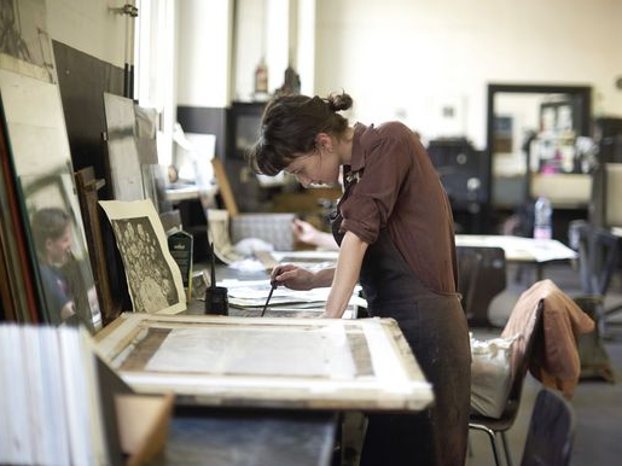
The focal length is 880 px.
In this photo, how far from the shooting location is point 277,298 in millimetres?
3039

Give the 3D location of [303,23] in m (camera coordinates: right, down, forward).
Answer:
(-0.08, -2.42, 10.15)

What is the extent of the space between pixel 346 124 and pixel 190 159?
3.16 metres

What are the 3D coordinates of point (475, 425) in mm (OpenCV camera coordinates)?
(579, 679, 3084)

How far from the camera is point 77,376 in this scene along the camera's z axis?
124 cm

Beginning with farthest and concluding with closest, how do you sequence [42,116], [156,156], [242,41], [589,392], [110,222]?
1. [242,41]
2. [589,392]
3. [156,156]
4. [110,222]
5. [42,116]

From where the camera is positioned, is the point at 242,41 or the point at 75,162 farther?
the point at 242,41

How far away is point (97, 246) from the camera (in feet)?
7.82

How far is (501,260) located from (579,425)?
1.28 m

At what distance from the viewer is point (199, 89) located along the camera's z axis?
6.14 m

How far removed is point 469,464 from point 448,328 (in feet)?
5.99

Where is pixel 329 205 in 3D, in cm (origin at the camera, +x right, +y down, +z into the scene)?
(15, -22, 719)

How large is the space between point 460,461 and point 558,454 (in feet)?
3.00

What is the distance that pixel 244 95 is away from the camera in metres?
7.40

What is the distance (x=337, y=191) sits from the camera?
9267 millimetres

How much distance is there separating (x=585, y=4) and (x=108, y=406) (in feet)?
39.5

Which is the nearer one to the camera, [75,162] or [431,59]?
[75,162]

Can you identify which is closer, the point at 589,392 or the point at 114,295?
the point at 114,295

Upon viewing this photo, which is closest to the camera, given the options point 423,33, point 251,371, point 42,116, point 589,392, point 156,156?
point 251,371

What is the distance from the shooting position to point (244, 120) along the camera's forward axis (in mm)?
6579

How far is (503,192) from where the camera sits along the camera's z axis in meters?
12.6

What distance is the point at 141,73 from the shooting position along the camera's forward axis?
4.94 m

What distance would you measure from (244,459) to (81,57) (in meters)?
1.88
